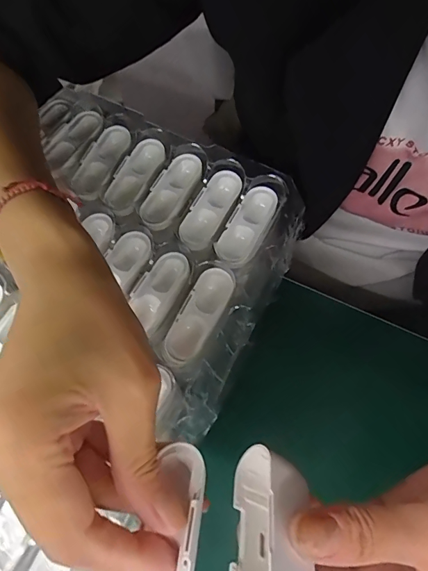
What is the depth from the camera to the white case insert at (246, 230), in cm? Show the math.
Opposite edges: (272, 189), (226, 262)
True size across the line of sight ≈ 6.1 cm
Apparent size = √((272 − 226)² + (262 − 189)²) = 86 px
Focal length ≈ 400 px
Depth = focal length × true size ÷ apparent size = 400 × 6.1 ÷ 86 = 28.4 cm
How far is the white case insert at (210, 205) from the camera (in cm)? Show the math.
Opposite edges: (233, 171), (188, 249)
True size across the line of sight ≈ 6.5 cm
Apparent size = √((233 − 188)² + (249 − 171)²) = 90 px
Depth = focal length × true size ÷ apparent size = 400 × 6.5 ÷ 90 = 28.9 cm
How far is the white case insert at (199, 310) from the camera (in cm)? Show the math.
Opposite edges: (224, 270), (172, 363)
True size across the line of sight ≈ 6.9 cm
Apparent size = √((224 − 172)² + (363 − 270)²) = 107 px
Depth = focal length × true size ÷ apparent size = 400 × 6.9 ÷ 107 = 25.8 cm
